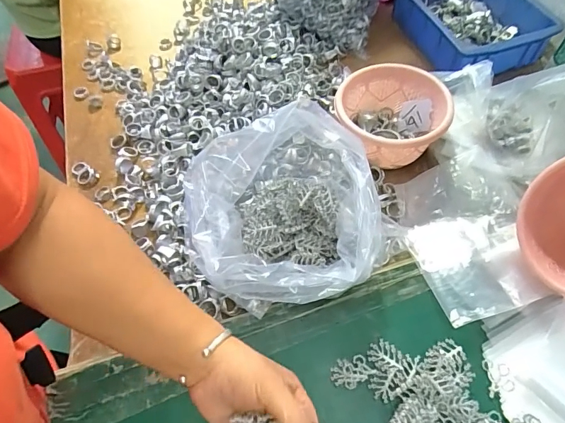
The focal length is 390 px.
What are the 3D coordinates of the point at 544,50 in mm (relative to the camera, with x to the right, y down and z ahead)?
(414, -254, 623)

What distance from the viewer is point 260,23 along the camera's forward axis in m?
0.689

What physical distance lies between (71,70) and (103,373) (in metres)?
0.565

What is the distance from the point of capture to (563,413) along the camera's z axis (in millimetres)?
348

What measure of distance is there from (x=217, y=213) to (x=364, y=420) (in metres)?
0.250

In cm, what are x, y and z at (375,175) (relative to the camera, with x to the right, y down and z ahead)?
(12.9, -4.9, 54.6)

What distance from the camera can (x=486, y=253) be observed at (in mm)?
458

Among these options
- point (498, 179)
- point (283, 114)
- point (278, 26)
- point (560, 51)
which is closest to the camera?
point (283, 114)

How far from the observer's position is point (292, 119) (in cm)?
38.9

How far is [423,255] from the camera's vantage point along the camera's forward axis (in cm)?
47.1

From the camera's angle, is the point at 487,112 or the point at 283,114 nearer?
the point at 283,114

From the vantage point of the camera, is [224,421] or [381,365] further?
[381,365]

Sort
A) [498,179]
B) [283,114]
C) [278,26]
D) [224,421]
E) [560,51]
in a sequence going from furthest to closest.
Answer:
[278,26] → [560,51] → [498,179] → [283,114] → [224,421]

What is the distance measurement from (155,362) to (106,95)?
536 mm

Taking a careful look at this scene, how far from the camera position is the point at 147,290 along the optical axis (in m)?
0.300

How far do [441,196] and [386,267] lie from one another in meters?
0.120

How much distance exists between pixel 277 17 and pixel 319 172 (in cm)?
37.8

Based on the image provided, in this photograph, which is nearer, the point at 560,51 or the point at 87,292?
the point at 87,292

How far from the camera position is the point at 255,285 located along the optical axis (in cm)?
38.7

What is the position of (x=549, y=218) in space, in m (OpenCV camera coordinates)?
(0.297, 0.008, 0.439)

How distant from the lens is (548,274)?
1.344ft

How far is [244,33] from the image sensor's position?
0.658 m

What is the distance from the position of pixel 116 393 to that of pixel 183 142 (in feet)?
1.068
